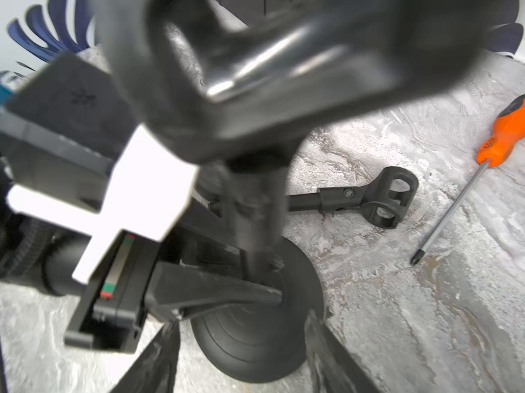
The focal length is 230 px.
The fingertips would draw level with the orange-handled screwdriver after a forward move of 20.3 cm.
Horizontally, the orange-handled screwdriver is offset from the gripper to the right.
